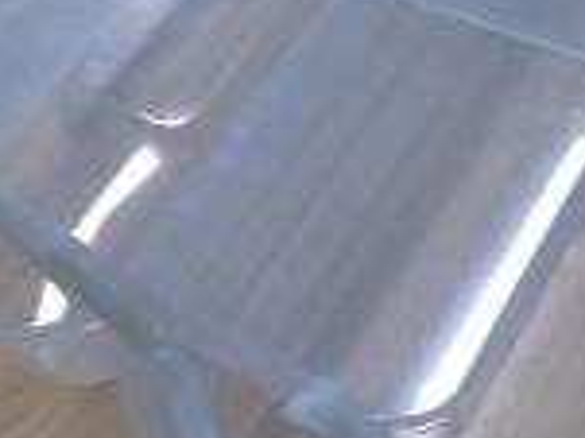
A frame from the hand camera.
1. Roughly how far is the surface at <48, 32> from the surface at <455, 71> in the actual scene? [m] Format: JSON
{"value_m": 0.185}
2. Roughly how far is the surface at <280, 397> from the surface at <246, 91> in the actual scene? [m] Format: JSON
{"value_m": 0.137}
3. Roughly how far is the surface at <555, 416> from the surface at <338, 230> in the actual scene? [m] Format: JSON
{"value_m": 0.103}
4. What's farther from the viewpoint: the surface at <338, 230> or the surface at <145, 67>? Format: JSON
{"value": "surface at <145, 67>"}
